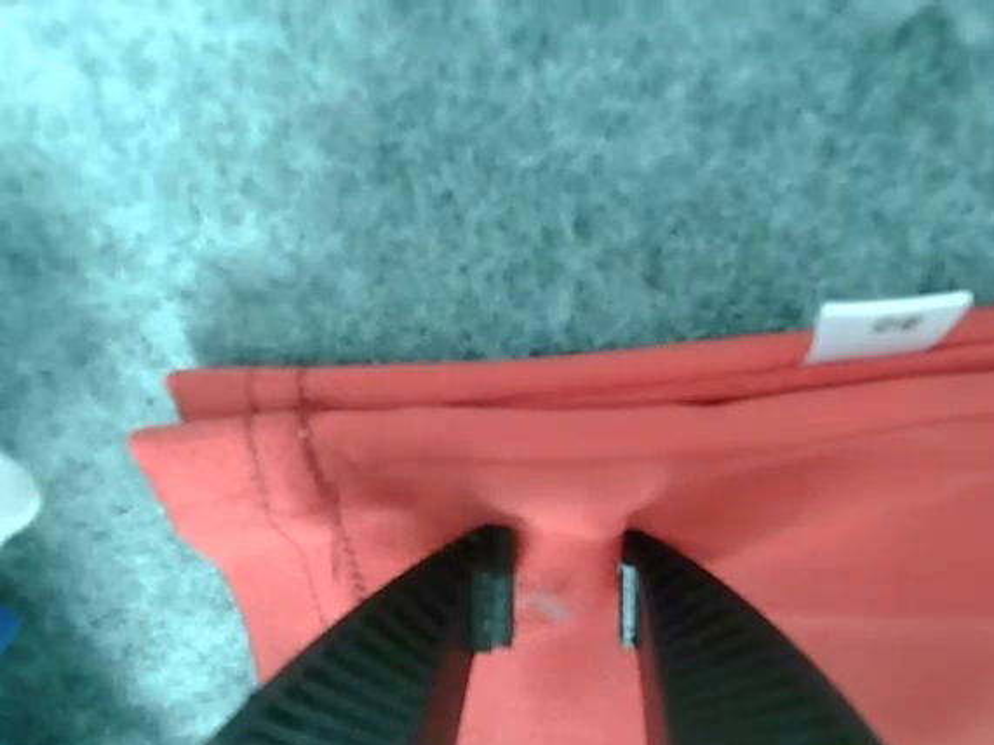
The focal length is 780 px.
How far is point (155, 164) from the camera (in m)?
0.098
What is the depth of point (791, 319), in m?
0.113
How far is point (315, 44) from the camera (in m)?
0.093
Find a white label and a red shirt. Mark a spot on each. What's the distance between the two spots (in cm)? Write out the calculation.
White label: pixel (892, 324), depth ≈ 10.6 cm
Red shirt: pixel (732, 470), depth ≈ 11.7 cm
Gap in the image plane ≈ 2.8 cm
Depth gap = 11.7 - 10.6 = 1.1 cm
Distance = sqrt(gap in the image plane^2 + depth gap^2) = sqrt(2.8^2 + 1.1^2) = 3.0 cm
